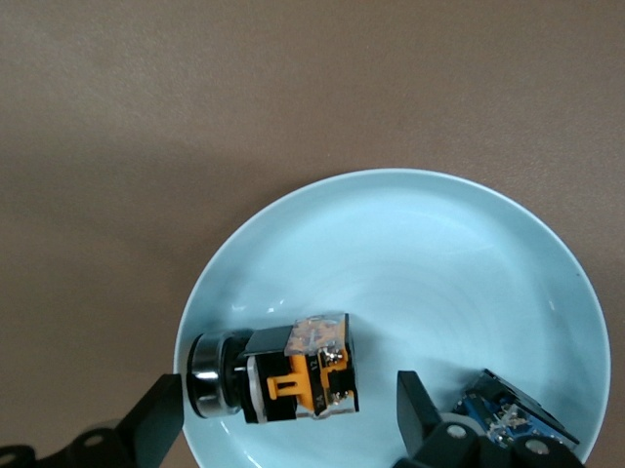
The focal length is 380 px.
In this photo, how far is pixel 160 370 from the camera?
0.18 m

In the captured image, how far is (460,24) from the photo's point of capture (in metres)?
0.15

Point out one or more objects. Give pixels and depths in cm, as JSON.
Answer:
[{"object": "orange switch", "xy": [283, 379], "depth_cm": 14.5}, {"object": "light blue plate", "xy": [410, 253], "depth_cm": 17.0}]

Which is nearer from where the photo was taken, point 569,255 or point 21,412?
point 569,255

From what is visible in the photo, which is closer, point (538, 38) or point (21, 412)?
point (538, 38)

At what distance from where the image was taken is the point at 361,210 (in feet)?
0.55

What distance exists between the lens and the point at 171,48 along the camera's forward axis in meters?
0.16

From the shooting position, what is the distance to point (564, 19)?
154 mm

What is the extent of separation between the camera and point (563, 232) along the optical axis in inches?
6.62

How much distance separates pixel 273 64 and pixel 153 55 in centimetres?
5.2

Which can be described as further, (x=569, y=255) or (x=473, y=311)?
(x=473, y=311)

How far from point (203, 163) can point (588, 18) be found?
0.17 m

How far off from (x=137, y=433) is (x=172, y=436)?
0.03m

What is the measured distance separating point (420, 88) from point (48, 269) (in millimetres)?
190

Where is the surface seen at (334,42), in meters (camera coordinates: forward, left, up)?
(0.158, -0.008, 0.083)

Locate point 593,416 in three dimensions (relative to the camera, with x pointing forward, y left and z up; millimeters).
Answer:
(161, -119, -77)

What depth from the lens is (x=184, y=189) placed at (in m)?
0.17

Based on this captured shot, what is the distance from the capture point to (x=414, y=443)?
0.12m
